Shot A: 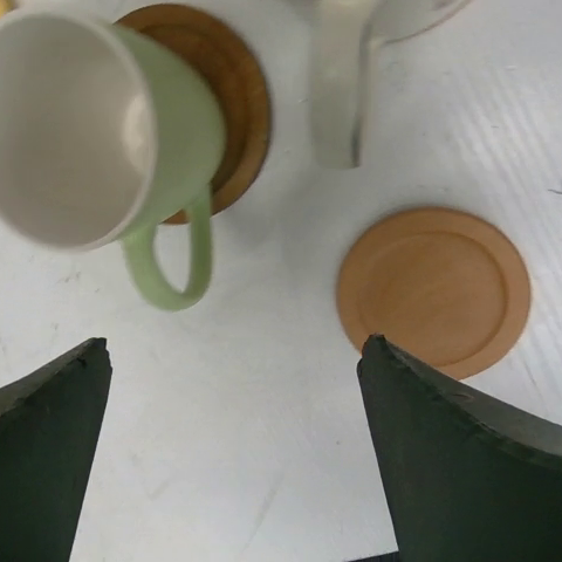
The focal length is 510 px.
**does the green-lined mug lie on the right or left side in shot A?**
Left.

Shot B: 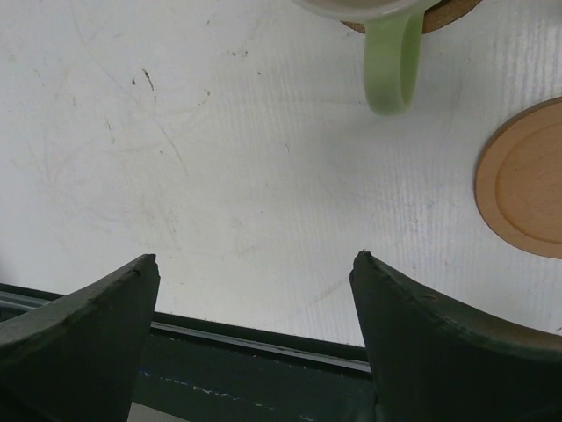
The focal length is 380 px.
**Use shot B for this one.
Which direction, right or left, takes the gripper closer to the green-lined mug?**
Right.

